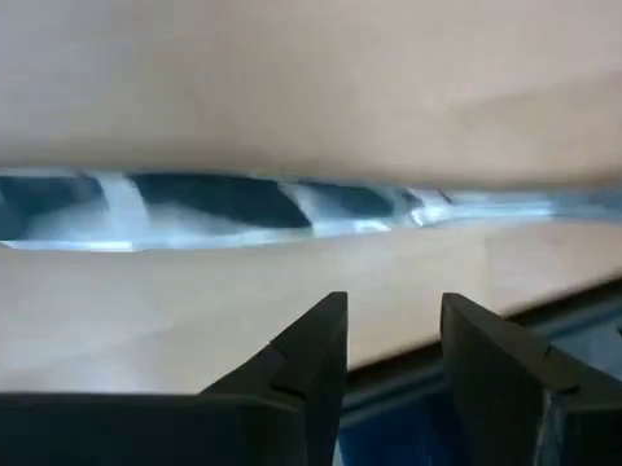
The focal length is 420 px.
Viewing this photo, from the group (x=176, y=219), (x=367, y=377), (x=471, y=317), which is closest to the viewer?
(x=471, y=317)

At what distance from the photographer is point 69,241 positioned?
0.11 meters

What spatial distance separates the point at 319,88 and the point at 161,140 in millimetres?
40

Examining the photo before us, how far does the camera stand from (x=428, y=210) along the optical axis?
12.7cm

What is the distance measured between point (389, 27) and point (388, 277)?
0.08m

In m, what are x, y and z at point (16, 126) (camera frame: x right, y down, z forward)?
(-0.063, -0.023, 0.094)

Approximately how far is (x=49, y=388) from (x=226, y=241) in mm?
75

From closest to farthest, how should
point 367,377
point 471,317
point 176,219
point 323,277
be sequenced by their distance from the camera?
point 471,317, point 176,219, point 323,277, point 367,377

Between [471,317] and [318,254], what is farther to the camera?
[318,254]

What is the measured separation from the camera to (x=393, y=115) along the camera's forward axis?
11.2 centimetres

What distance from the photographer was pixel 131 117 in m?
0.10

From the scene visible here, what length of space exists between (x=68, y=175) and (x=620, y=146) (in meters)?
0.17

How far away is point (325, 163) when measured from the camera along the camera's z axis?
11.5 centimetres

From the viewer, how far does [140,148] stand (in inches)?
4.02

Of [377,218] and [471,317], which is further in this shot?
[377,218]

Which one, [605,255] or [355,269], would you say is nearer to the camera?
[355,269]

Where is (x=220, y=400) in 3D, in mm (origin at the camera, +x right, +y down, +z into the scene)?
(-7, 14, 35)

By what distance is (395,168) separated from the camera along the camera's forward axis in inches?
4.74

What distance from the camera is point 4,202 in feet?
0.33

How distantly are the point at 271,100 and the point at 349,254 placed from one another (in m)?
0.05

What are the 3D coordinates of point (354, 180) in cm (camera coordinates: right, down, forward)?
(1.3, -1.5, 11.9)

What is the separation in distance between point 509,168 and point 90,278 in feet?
0.42

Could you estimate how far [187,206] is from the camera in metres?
0.11
